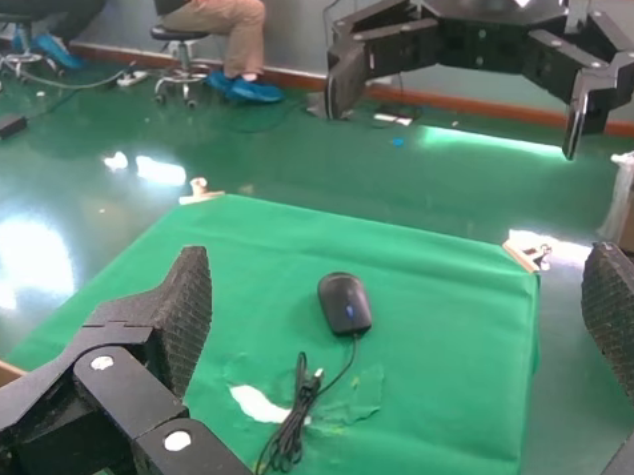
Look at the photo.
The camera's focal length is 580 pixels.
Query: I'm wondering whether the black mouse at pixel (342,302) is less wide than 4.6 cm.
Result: no
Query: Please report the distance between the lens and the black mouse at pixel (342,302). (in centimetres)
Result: 73.2
